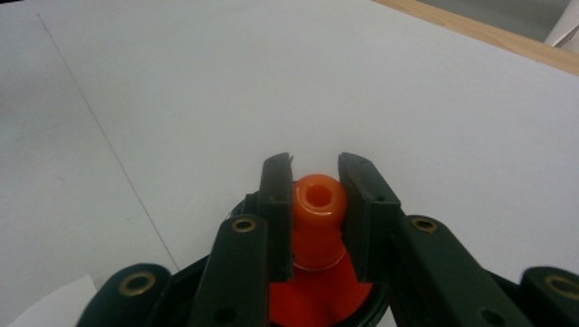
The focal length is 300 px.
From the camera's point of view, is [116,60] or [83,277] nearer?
[83,277]

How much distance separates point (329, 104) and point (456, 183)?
89mm

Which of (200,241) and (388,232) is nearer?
(388,232)

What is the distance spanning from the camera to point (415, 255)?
61mm

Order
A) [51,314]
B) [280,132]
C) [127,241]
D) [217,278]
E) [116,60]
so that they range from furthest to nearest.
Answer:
[116,60]
[280,132]
[127,241]
[51,314]
[217,278]

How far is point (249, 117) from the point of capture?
0.610 ft

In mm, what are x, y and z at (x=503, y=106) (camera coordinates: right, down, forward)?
(142, -37, 196)

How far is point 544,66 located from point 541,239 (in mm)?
177

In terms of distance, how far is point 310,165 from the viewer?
159 mm

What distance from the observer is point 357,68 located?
22.8 cm

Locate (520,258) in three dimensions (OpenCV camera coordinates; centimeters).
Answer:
(9.7, 4.0, 12.4)

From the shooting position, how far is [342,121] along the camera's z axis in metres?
0.184

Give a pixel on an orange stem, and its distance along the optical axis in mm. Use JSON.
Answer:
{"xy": [318, 211], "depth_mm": 87}

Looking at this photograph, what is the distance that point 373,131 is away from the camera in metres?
0.178

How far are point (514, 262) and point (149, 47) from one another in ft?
0.924

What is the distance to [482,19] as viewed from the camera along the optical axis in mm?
1266

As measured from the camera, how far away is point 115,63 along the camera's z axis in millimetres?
229

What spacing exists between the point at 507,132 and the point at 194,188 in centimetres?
18.4
